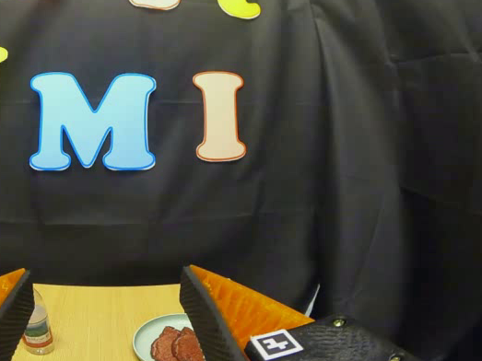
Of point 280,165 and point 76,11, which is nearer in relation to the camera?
point 76,11

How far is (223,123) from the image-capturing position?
0.91 metres

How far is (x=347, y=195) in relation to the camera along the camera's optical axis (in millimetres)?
935

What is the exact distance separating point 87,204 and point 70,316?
14.31 inches

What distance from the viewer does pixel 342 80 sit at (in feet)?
3.16

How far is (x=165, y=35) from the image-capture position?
2.652ft

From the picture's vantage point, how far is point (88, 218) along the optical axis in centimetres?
76.0

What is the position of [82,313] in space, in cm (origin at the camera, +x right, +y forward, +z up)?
(-32.6, 57.0, -37.0)

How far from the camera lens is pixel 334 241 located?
94.6 centimetres

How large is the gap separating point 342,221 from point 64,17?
1129mm

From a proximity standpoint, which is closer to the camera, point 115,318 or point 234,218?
point 115,318

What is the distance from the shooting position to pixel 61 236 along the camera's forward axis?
0.73m

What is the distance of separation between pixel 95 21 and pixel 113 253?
0.81m

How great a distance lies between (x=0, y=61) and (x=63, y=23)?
239 mm

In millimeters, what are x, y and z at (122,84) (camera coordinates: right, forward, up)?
(-325, 768, 316)

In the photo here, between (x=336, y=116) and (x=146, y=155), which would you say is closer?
(x=146, y=155)

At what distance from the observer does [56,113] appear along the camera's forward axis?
688mm
